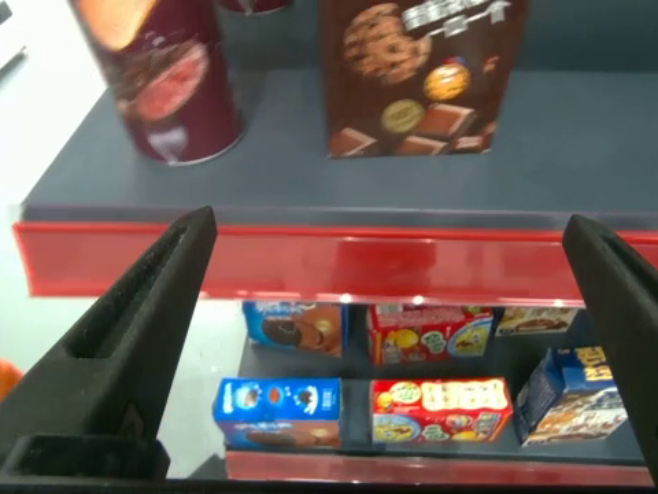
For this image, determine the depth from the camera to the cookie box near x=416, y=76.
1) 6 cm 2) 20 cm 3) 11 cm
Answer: 2)
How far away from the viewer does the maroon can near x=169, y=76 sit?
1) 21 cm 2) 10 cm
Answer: 1)
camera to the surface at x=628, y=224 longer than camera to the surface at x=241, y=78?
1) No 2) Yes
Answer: 1)
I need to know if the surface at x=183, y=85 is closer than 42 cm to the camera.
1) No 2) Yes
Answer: 2)
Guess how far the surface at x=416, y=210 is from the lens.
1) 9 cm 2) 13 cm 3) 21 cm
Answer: 3)
